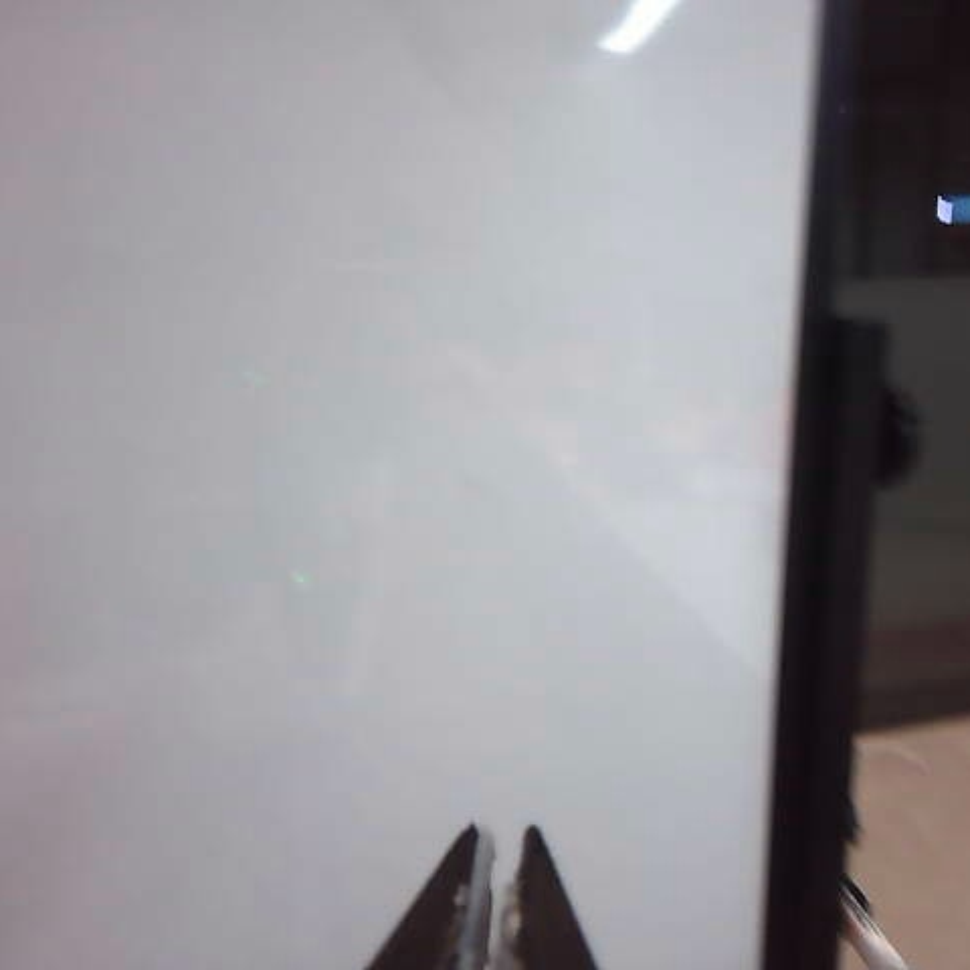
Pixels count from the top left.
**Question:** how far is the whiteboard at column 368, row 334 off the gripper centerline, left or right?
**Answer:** Left: 8.1 centimeters.

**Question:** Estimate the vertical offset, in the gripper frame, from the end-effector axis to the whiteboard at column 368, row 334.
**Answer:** Down: 5.5 centimeters.

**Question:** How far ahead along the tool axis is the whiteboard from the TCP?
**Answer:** 26.7 centimeters.

